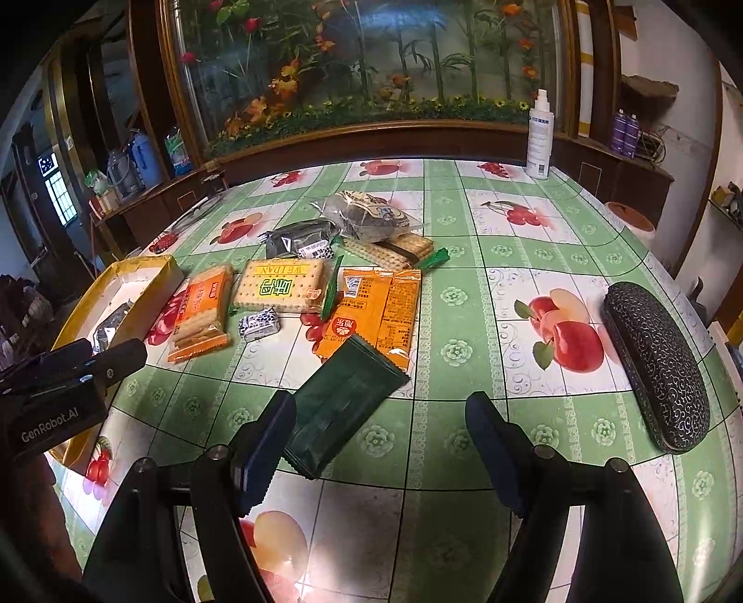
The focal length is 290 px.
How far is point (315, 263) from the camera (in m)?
0.236
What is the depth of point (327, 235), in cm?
29.8
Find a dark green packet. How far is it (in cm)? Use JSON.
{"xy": [357, 377], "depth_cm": 17.8}
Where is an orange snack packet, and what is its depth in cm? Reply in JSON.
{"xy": [360, 312], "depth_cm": 21.3}
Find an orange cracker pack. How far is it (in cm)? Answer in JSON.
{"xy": [199, 321], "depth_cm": 22.2}
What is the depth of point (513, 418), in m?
0.156
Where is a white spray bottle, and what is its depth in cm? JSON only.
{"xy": [540, 118], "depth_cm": 33.4}
